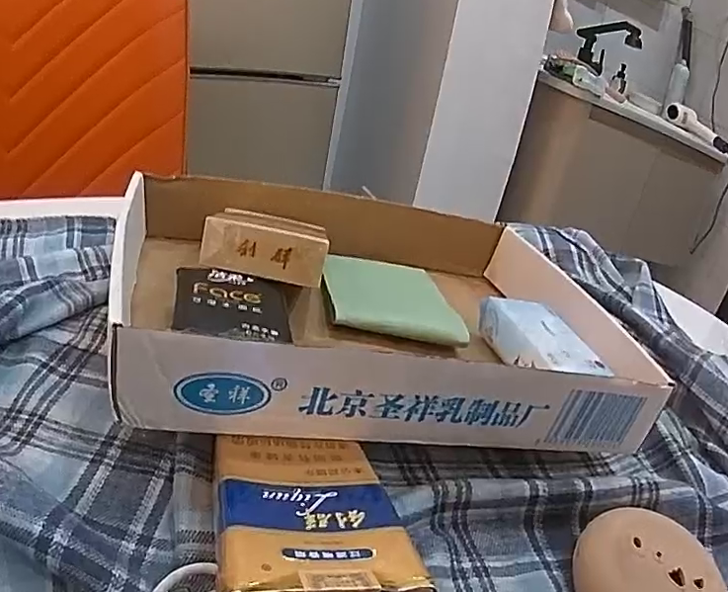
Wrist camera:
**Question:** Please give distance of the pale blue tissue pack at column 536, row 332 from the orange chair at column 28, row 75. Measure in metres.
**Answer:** 0.520

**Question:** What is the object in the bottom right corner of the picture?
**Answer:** A rounded beige object with small dark holes

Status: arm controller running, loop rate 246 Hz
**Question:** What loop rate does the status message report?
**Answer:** 246 Hz

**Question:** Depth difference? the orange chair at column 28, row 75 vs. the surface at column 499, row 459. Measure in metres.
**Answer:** 0.272

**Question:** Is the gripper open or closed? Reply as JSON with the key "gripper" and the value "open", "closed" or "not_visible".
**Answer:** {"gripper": "not_visible"}

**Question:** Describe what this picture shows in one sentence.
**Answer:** A shallow open cardboard box holding a few small items sits on a plaid cloth, with a gold and blue pack in front of it and a kitchen area behind.

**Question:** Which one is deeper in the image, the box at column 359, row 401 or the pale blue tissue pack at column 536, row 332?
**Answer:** pale blue tissue pack

